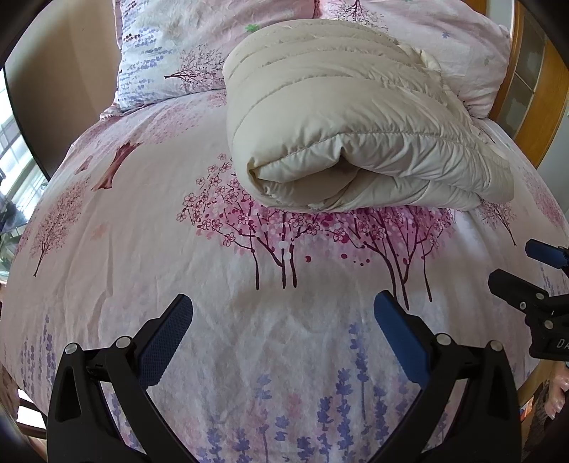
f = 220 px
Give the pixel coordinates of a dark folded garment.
Dark folded garment not found.
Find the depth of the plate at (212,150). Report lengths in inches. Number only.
Plate not found.
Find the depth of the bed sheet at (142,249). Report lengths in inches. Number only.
5.5
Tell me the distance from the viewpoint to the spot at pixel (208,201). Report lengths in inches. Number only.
6.6
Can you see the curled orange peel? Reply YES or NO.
NO.
